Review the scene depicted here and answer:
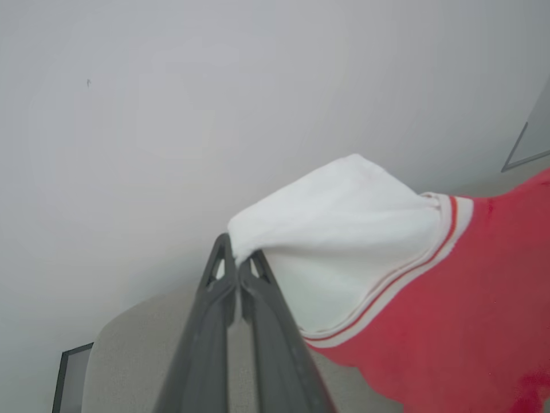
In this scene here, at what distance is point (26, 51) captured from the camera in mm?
282

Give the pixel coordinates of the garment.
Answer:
(474, 297)

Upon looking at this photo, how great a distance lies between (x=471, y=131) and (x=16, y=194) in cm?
81.1

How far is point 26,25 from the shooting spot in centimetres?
26.6

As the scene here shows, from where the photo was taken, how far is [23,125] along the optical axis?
0.34 meters

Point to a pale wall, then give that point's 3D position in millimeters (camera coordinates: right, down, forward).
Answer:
[101,143], at (-257, -94, 384)

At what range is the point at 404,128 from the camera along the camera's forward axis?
51.8 centimetres

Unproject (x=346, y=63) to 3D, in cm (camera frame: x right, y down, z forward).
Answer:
(10.0, -20.1, 40.6)

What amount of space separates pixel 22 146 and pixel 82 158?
8.1 cm

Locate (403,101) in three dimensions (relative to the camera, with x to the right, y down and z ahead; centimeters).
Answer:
(20.5, -17.0, 47.7)

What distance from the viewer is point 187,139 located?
41.9 cm

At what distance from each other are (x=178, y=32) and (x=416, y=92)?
1.220ft

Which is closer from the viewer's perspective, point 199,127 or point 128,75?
point 128,75

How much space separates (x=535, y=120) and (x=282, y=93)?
1.730ft

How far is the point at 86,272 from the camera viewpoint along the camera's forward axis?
0.50m

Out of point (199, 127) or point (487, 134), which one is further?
point (487, 134)

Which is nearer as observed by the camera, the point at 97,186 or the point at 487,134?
the point at 97,186

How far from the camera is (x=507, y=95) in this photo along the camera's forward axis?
1.718ft

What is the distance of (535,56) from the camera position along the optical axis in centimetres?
47.9
